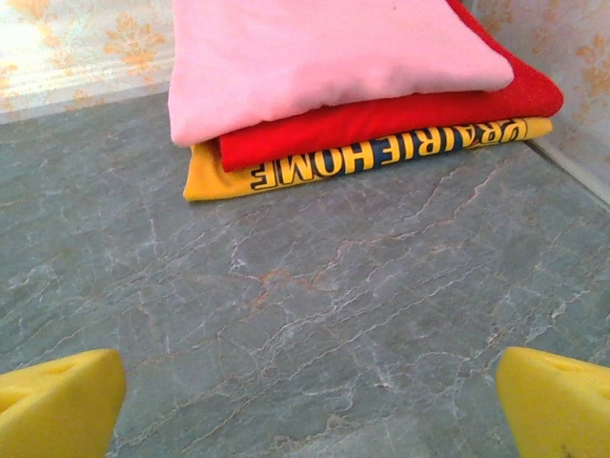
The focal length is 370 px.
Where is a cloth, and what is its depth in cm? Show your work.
Pixel: (257, 61)
Opposite edges: (172, 72), (512, 72)
Apparent size = 512 − 172 = 340 px
Actual size ≈ 23.1 cm
Distance from the camera = focal length × actual size / apparent size = 370 × 23.1 / 340 = 25.1 cm
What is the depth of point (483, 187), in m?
0.245
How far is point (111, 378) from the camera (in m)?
0.089
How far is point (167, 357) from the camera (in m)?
0.179
